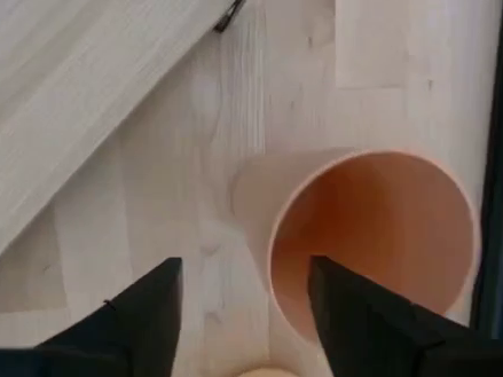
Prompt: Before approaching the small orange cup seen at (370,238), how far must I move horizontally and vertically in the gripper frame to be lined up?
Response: right 6.7 cm, down 2.1 cm

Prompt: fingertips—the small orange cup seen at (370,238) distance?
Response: 9.6 cm

